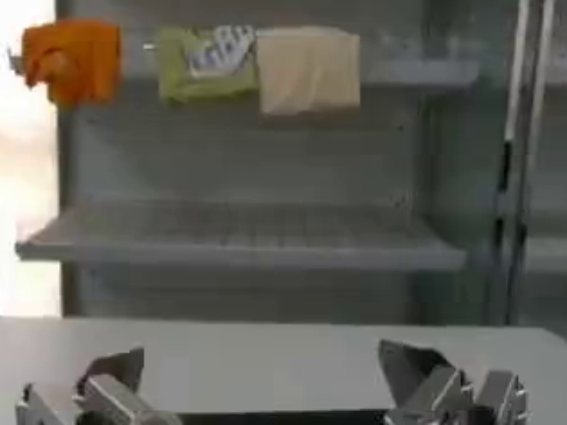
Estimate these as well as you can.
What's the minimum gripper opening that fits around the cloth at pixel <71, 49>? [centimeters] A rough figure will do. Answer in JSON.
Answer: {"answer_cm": 19}
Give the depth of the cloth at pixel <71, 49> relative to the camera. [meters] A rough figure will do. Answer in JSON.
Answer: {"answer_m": 1.10}
